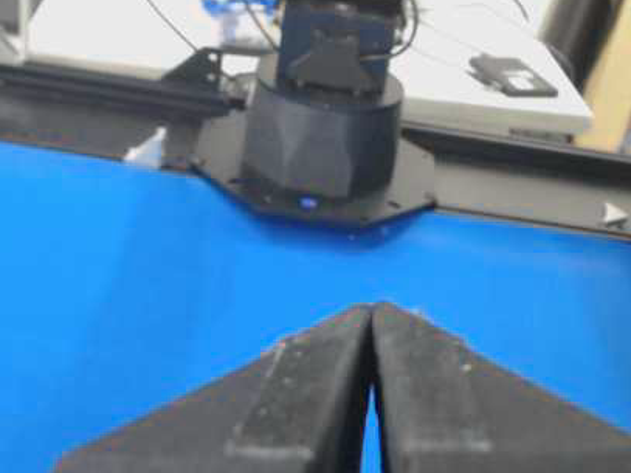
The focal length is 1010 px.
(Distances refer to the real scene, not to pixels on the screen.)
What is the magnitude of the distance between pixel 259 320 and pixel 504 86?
646mm

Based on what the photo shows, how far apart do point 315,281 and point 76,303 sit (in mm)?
169

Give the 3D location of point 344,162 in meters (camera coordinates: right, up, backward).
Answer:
(0.023, 0.058, -0.794)

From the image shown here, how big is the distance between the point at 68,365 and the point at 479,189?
45.5cm

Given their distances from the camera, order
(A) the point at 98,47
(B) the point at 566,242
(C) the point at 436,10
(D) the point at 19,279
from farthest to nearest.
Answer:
(C) the point at 436,10
(A) the point at 98,47
(B) the point at 566,242
(D) the point at 19,279

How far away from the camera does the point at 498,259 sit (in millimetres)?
802

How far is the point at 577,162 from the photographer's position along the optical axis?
99.2cm

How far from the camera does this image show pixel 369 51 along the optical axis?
2.472 ft

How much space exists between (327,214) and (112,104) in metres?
0.30

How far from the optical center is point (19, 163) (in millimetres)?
834

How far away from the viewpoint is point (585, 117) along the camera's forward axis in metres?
1.18

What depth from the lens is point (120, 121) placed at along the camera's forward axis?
95.1 cm

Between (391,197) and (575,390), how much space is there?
250 mm

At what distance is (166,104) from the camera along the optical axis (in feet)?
3.22

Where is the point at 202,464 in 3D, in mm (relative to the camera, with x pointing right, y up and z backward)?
(-9, -19, -83)

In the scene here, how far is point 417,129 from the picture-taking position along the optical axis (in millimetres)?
992

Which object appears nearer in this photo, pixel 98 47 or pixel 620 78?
pixel 98 47

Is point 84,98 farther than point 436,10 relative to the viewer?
No

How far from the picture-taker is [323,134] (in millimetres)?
781

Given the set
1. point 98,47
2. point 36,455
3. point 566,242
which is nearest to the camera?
point 36,455

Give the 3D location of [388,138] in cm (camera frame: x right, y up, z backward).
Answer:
(5.8, 7.8, -81.1)

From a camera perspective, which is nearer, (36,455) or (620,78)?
(36,455)

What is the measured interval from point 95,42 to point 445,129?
416 millimetres
